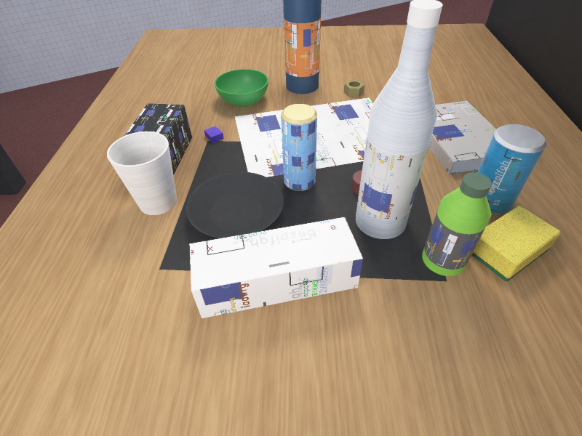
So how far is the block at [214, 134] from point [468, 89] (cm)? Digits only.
57.3

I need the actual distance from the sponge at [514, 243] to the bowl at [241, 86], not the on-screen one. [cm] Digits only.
63.9

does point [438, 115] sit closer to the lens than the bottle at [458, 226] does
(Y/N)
N

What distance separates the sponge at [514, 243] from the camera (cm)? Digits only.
49.7

